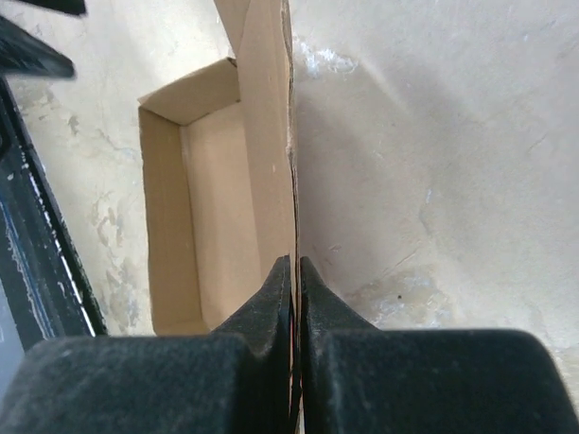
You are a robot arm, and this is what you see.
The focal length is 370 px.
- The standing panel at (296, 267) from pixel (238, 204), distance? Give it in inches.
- Approximately 7.0 inches.
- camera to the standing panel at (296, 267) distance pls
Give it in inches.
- Approximately 5.0 inches.
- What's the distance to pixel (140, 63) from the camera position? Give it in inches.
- Approximately 14.4 inches.
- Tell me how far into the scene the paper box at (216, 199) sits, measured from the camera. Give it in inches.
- Approximately 12.1 inches.
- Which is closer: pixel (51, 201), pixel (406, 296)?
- Pixel (406, 296).
